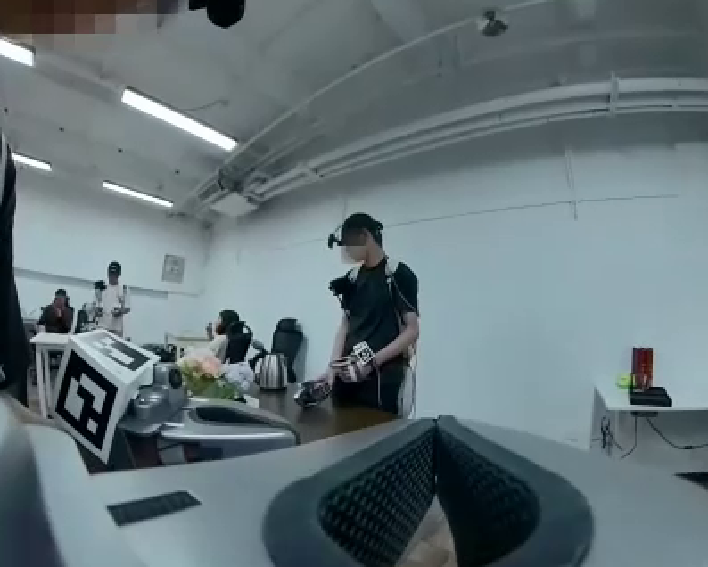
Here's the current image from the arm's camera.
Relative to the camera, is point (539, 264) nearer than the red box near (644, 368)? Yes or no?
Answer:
no
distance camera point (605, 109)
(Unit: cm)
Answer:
112.2 cm
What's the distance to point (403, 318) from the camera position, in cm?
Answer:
127.9 cm
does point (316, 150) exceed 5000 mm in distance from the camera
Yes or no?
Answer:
no
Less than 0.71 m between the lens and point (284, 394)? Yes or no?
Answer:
no
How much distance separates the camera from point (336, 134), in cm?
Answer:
307.9 cm
